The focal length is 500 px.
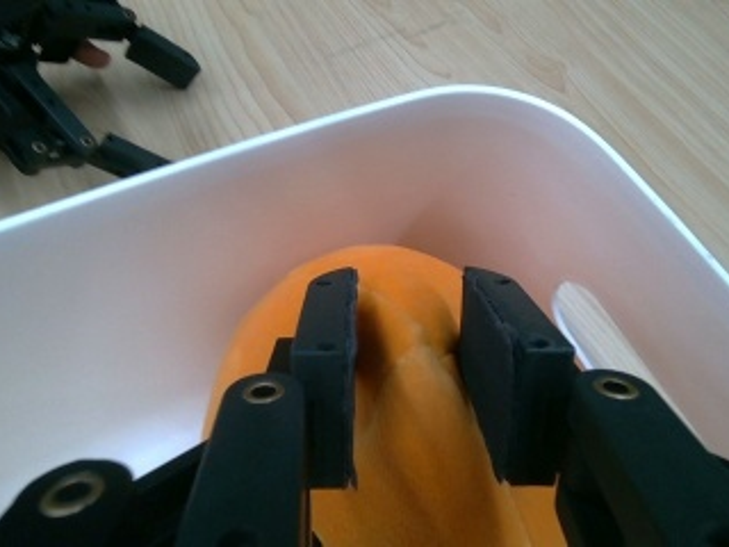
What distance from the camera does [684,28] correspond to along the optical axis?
35.6cm

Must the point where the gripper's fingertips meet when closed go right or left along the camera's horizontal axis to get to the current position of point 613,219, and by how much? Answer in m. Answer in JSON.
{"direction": "right", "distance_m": 0.051}

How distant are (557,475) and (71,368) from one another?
14.7cm

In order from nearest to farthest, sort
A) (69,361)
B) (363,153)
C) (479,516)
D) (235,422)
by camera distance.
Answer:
(235,422)
(479,516)
(363,153)
(69,361)

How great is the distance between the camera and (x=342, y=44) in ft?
1.11

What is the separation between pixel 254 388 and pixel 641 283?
0.10 metres

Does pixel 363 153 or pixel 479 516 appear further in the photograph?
pixel 363 153

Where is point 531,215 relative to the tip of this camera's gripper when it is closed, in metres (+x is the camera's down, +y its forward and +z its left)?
(-0.025, 0.028, -0.039)

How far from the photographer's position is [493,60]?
1.102ft

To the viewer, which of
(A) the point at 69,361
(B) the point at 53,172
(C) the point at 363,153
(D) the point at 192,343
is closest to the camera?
(C) the point at 363,153

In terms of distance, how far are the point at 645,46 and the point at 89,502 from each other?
41.6 centimetres

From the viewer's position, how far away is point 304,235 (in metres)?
0.15

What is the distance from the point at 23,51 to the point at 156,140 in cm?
8.0

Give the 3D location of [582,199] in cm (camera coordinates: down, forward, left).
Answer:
(-1.9, 12.4, -5.5)

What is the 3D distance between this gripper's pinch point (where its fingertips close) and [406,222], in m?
0.06

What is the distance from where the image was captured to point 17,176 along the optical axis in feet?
0.93

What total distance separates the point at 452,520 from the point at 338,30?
33.6 cm

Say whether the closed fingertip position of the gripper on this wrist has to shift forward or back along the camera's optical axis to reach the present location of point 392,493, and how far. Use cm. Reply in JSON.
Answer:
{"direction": "back", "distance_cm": 2.2}

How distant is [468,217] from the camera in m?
0.16

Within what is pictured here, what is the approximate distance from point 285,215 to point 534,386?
86 millimetres

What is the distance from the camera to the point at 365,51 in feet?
1.10

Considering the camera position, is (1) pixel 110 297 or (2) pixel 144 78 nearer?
(1) pixel 110 297

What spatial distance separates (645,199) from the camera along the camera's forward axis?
0.358 feet

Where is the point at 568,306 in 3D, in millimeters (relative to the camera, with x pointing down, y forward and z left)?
(10, 147, -61)

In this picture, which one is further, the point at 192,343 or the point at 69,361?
the point at 192,343

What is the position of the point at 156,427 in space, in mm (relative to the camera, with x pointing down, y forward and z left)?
(67, 213, 90)

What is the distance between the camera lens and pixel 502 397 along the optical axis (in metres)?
0.08
